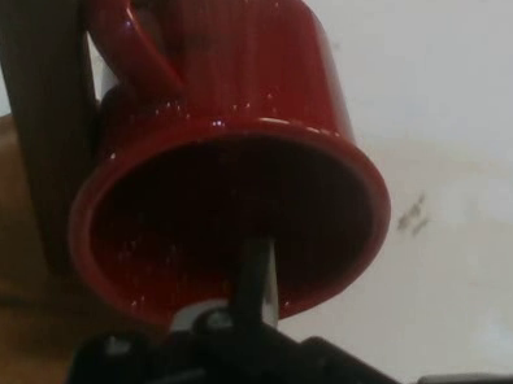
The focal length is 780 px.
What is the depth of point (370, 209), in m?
0.248
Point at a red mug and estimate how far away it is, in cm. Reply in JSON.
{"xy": [227, 148], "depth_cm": 31.9}
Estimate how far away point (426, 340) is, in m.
0.328
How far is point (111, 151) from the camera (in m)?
0.227
